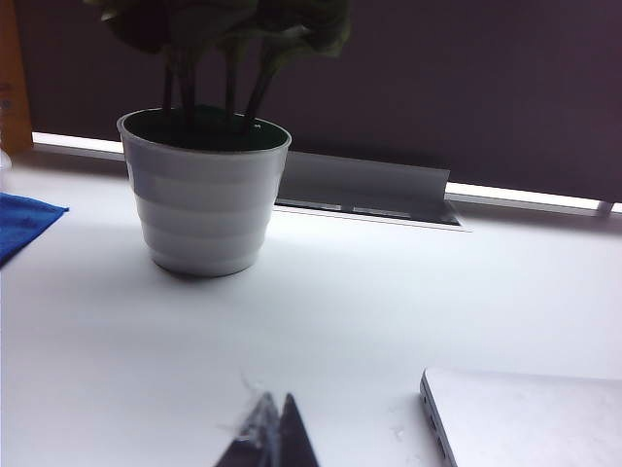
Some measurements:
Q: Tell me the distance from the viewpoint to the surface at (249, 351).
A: roughly 34.1 cm
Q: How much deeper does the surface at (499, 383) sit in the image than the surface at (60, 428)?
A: roughly 6.1 cm
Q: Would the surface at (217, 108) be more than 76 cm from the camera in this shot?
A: no
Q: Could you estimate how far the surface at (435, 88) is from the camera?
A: roughly 67.5 cm
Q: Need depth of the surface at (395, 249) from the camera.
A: roughly 53.8 cm
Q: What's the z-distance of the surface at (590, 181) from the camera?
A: roughly 75.4 cm
